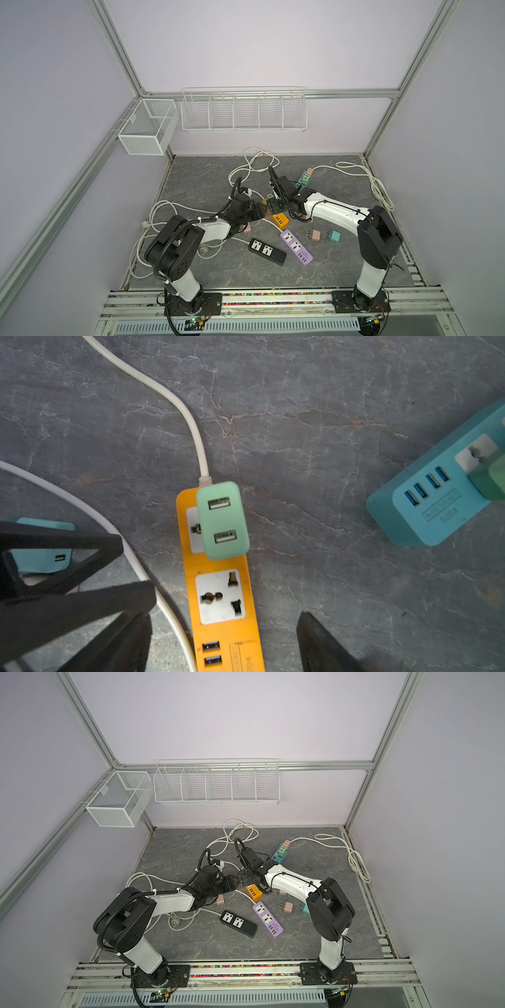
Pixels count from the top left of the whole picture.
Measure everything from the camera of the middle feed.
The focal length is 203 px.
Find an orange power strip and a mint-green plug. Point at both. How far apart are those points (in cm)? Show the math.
Orange power strip: at (221, 635), depth ≈ 15.0 cm
Mint-green plug: at (222, 521), depth ≈ 11.4 cm
Difference in the image plane ≈ 8.1 cm
Depth difference = 15.0 - 11.4 = 3.6 cm
Straight-line distance = √(difference in the image plane² + depth difference²) = √(8.1² + 3.6²) = 8.9 cm
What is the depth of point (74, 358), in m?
0.217
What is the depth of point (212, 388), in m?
0.207
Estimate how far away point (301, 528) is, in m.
0.187
